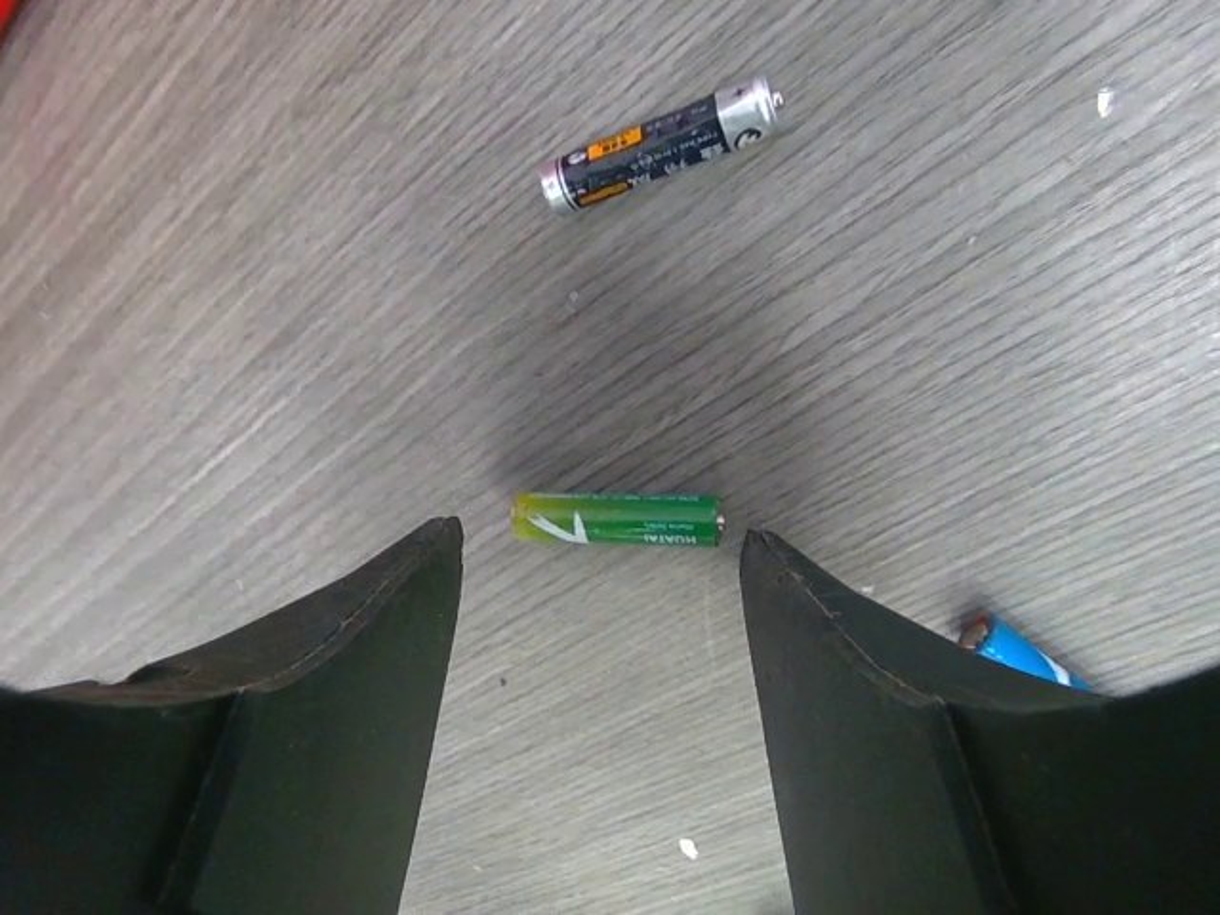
how long the green battery is in centimeters?
Answer: 4.4 cm
Work out whether the green battery or the orange label at (630,138) is the more distant one.
Answer: The green battery
Not the pixel distance, the real one: how far is the orange label at (630,138) from the green battery at (544,515) in centimeters?
Answer: 7.3 cm
